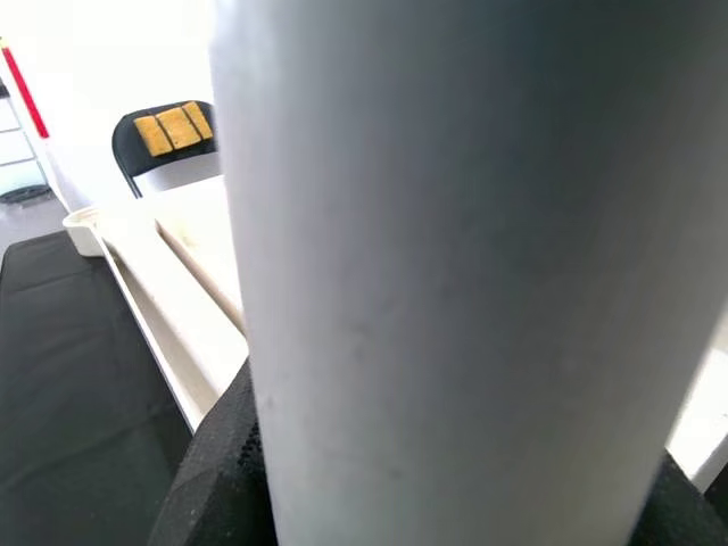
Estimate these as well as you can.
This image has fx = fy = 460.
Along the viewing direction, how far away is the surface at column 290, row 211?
Approximately 0.050 m
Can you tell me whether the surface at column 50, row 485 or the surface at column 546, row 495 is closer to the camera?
The surface at column 546, row 495
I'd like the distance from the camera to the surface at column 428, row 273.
Approximately 0.047 m
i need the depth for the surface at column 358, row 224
Approximately 0.047 m
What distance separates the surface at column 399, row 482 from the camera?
Approximately 0.058 m
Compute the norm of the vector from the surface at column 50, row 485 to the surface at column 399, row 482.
Approximately 0.289 m
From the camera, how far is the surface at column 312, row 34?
Approximately 0.042 m
